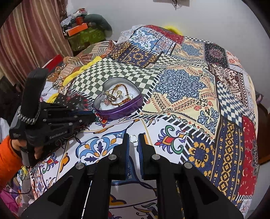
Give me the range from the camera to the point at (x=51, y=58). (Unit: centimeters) Looks like 116 cm.
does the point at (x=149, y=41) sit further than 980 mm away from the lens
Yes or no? no
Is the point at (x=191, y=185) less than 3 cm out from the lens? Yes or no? no
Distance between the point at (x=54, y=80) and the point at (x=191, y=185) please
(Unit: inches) The distance is about 36 in.
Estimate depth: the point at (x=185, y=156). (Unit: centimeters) Looks like 12 cm.
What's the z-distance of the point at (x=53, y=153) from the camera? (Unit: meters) The camera is 0.14 m from the point at (x=53, y=153).
